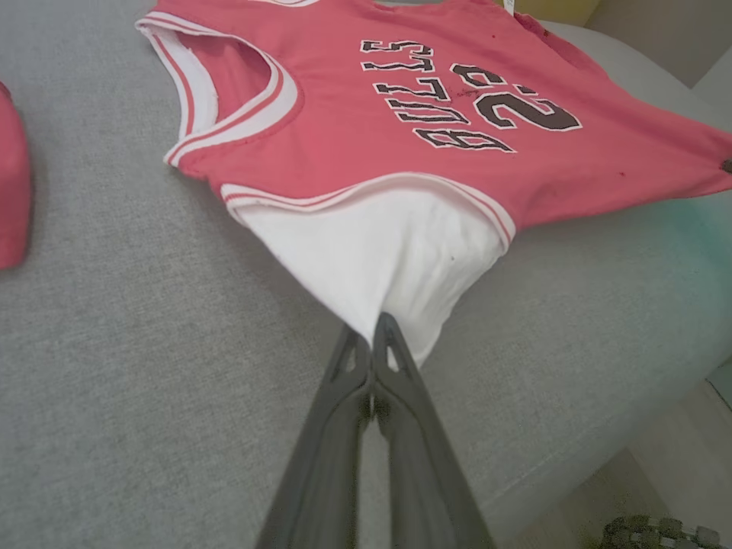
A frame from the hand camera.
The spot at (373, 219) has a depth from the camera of 15.1 cm.
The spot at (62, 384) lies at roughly 14.0 cm from the camera.
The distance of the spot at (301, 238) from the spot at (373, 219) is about 2.9 cm.
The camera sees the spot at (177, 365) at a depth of 15.5 cm.
